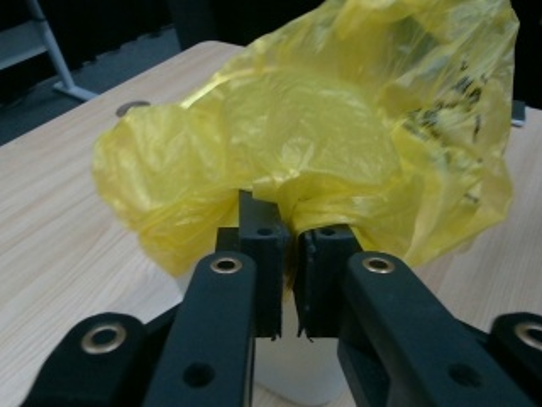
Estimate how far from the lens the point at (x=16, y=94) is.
197.4 centimeters

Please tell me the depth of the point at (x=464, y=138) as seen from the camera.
11.5 centimeters

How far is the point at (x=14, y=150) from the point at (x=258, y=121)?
46.5 centimeters

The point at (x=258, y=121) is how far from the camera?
11.5 centimeters

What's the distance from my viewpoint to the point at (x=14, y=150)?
44.7 centimeters

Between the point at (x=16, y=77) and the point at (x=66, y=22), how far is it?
42.6 centimeters

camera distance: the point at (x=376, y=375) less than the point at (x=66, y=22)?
Yes

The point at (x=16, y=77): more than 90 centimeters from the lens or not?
Yes

